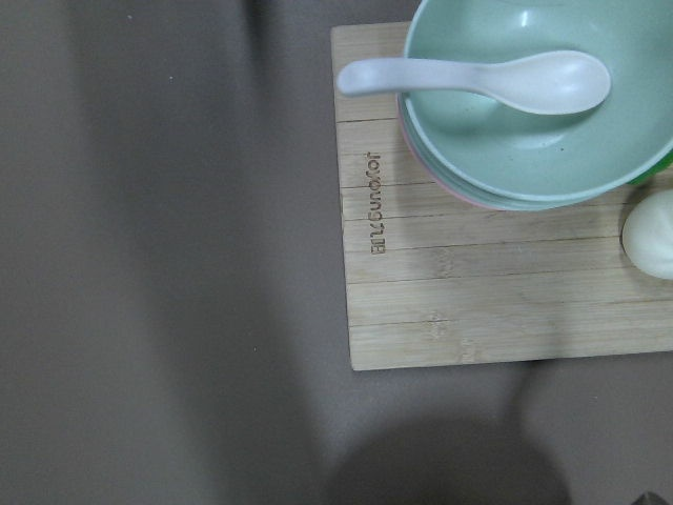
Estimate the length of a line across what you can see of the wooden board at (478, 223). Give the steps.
True size ~ 19.9 cm
Edges: (343, 231), (627, 215)
Size in pixels = sqrt((627 - 343)**2 + (231 - 215)**2) = 284 px
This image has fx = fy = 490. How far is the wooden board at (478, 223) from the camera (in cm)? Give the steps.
Distance from the camera = focal length * true size / size in pixels = 490 * 19.9 / 284 = 34.3 cm
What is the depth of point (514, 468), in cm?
37.1
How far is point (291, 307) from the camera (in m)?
0.360
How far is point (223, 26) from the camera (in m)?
0.341
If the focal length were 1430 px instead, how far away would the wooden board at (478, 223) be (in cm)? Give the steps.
Distance from the camera = focal length * true size / size in pixels = 1430 * 19.9 / 284 = 100.2 cm
